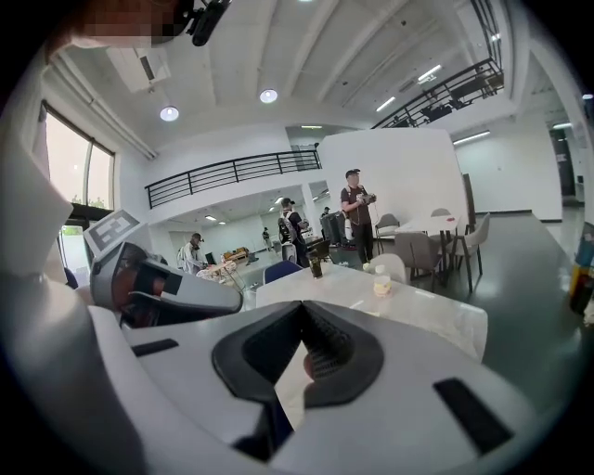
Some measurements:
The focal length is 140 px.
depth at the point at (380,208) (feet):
9.8
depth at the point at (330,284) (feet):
2.7
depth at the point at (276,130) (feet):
14.0
